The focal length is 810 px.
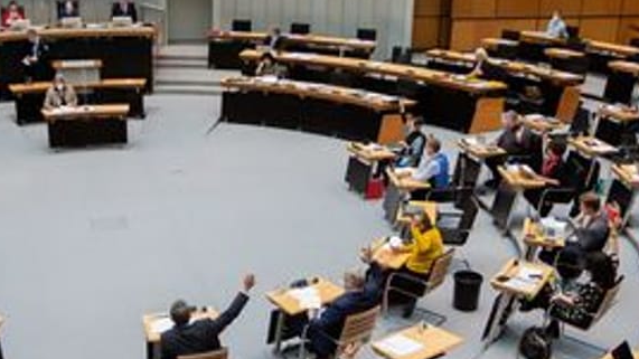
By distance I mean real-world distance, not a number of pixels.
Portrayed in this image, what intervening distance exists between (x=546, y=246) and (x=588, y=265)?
65cm

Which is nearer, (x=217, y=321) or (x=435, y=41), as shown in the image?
(x=217, y=321)

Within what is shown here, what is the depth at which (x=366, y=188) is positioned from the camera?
1311 cm

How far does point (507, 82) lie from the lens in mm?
18142

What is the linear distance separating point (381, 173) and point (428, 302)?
3.43m

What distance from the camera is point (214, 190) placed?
13.1 meters

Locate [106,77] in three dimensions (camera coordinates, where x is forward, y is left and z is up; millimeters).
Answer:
(18311, 4886, 2369)

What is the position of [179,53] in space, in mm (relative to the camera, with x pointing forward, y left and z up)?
(21747, 3774, 3406)

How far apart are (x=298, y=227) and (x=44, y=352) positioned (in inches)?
183

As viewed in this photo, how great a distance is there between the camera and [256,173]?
14043 mm

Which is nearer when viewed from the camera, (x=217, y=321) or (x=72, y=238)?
(x=217, y=321)

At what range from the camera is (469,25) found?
21.7 meters

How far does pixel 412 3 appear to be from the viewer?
68.4 feet

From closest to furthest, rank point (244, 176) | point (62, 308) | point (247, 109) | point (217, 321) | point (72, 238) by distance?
1. point (217, 321)
2. point (62, 308)
3. point (72, 238)
4. point (244, 176)
5. point (247, 109)

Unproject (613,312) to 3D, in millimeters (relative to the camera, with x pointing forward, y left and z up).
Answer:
(10133, -3251, -1540)

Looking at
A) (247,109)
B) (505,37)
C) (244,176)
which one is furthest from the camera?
(505,37)

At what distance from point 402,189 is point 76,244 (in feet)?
15.0

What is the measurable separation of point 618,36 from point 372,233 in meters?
13.7

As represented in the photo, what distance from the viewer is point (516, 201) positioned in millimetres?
13114

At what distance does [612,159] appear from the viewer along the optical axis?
14.9 metres

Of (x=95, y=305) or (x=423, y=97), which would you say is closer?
(x=95, y=305)

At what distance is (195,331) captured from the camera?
710 centimetres

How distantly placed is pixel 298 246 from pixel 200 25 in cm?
1347
